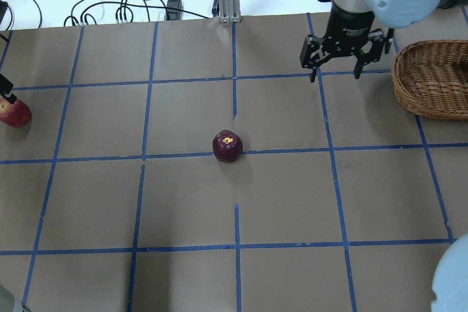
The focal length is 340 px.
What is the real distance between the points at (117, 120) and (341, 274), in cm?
69.1
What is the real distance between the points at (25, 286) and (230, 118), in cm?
63.6
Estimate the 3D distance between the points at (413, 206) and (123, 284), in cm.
69.4
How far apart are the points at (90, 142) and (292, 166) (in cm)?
54.2
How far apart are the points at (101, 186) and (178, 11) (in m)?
0.68
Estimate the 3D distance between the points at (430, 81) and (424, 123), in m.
0.12
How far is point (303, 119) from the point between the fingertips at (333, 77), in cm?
21.9
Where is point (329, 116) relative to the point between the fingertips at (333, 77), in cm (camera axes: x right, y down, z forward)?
5.4, 5.5, 20.8
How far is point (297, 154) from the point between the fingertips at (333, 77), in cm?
23.5
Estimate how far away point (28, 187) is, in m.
0.87
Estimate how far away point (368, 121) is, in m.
0.90
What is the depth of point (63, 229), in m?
0.83
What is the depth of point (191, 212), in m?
0.83
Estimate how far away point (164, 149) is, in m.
0.90
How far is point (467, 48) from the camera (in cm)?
91.4
